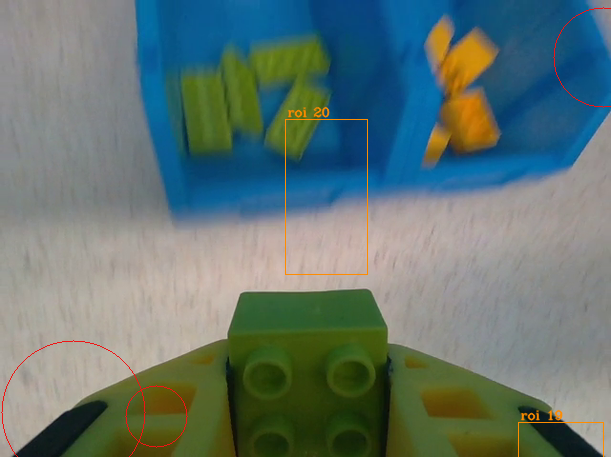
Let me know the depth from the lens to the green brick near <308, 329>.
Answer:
0.073 metres
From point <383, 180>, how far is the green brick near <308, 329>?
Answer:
0.195 metres
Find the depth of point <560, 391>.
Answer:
0.305 metres
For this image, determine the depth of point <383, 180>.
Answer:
0.253 metres
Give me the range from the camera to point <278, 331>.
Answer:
0.072 metres
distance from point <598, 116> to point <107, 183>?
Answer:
0.361 metres
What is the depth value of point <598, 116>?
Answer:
0.264 metres
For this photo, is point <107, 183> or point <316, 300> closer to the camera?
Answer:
point <316, 300>
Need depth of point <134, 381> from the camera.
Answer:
0.069 metres
